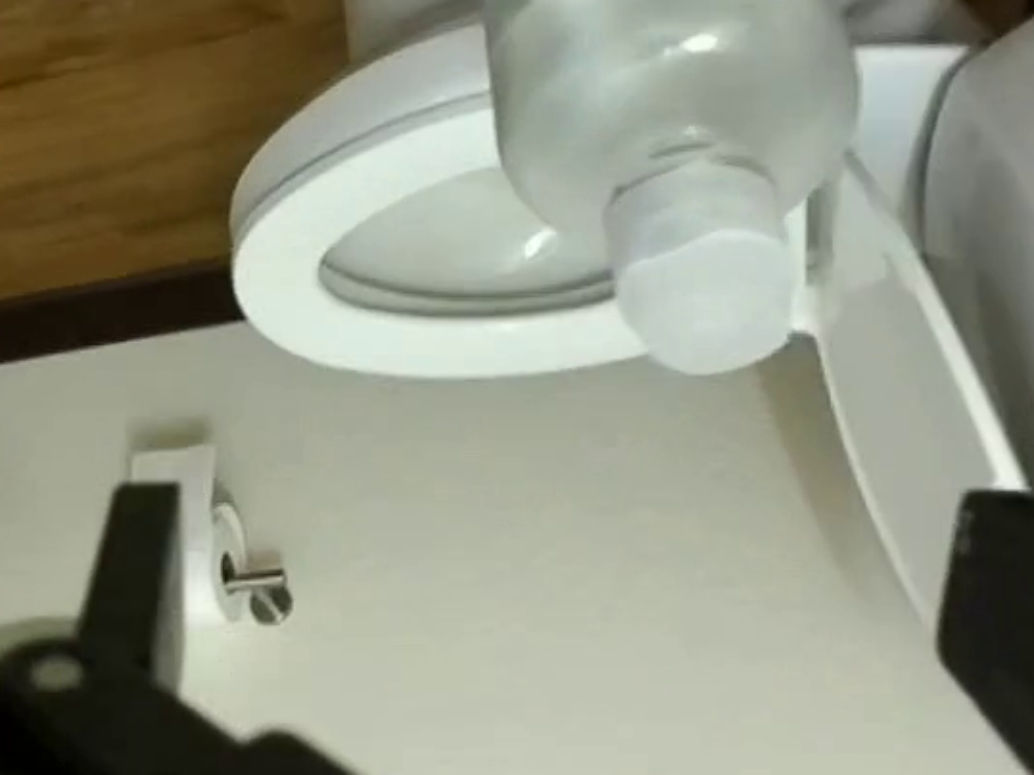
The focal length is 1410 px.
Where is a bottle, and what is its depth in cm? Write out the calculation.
Location: (672, 66)
Edges: (488, 38), (833, 1)
Apparent span = √((833 − 488)² + (38 − 1)²) = 347 px
Real span ≈ 5.6 cm
Depth = focal length × real span ÷ apparent span = 1410 × 5.6 ÷ 347 = 22.8 cm
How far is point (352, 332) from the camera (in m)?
1.227
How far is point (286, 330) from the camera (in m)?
1.213
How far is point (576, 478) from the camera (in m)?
1.473
